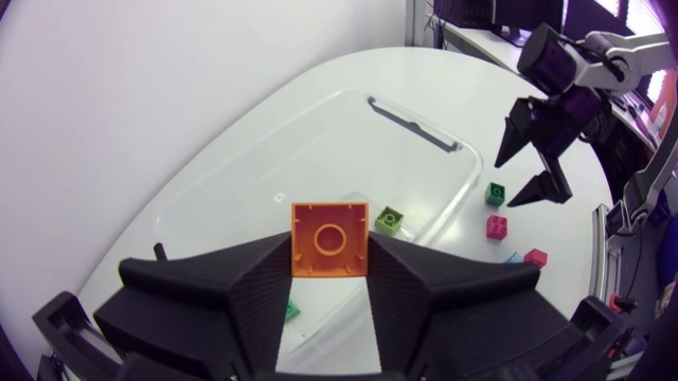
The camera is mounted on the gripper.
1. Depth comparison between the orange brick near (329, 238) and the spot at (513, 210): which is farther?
spot at (513, 210)
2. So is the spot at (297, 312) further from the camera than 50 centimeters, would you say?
no
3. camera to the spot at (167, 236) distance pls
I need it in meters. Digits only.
0.186
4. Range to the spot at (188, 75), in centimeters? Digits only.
42.0
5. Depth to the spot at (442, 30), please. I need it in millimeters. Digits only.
1072
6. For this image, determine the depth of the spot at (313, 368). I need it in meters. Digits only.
0.228
